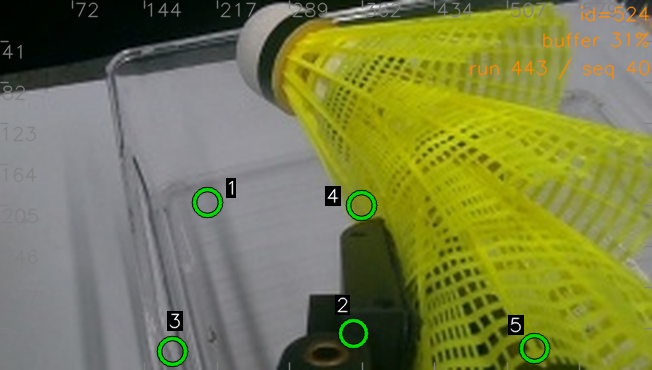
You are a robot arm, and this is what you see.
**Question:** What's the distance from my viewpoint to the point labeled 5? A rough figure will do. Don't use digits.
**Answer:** Seven centimetres.

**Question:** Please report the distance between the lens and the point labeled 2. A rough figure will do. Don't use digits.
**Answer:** Eight centimetres.

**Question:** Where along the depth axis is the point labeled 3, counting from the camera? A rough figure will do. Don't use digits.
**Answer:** Twenty-one centimetres.

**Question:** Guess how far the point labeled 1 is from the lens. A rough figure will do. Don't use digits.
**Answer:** Twenty-six centimetres.

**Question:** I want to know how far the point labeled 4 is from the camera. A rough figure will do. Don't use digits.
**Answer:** Eleven centimetres.

